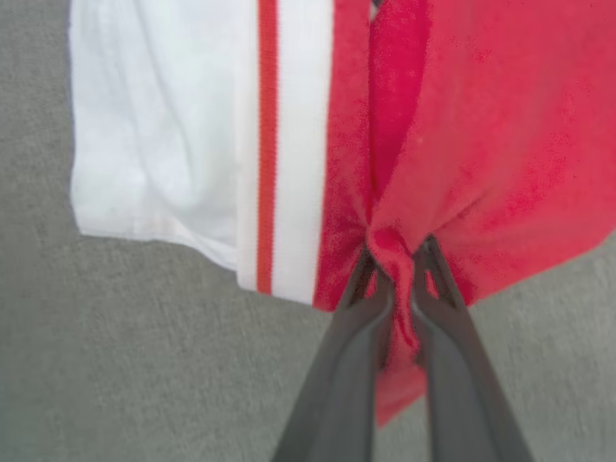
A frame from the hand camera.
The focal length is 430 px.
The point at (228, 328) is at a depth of 16.2 centimetres.
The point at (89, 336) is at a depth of 17.3 centimetres.
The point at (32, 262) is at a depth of 17.4 centimetres.
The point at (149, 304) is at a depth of 16.6 centimetres.
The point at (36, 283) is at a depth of 17.5 centimetres.
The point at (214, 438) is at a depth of 16.7 centimetres.
